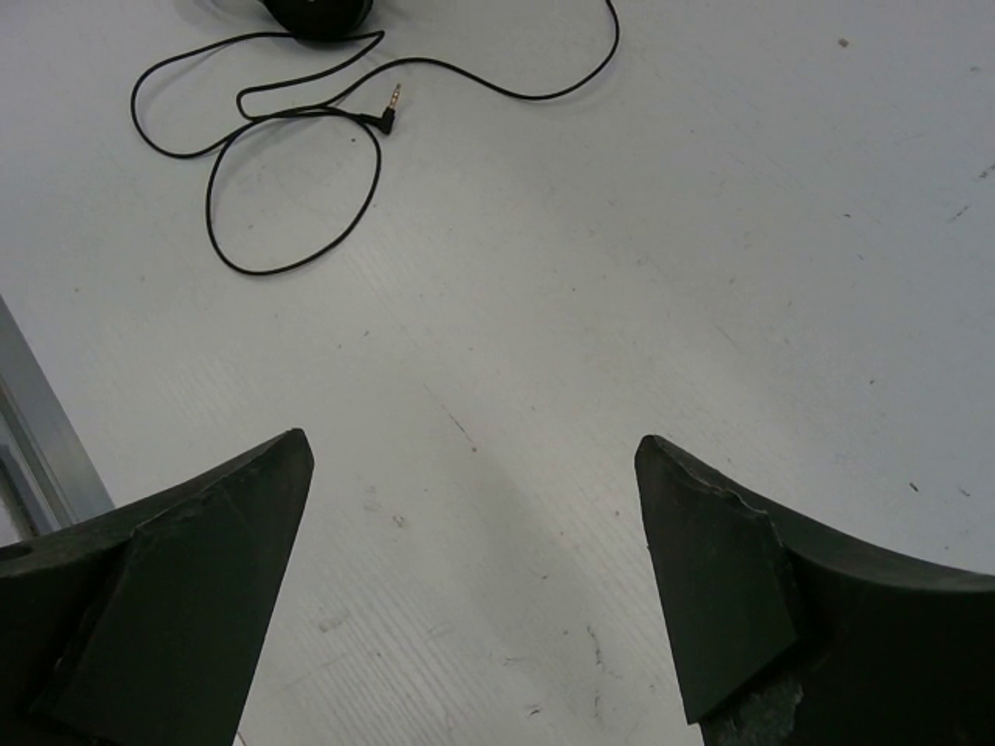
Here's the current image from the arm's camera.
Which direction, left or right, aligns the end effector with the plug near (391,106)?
left

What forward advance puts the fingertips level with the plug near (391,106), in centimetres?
27.3

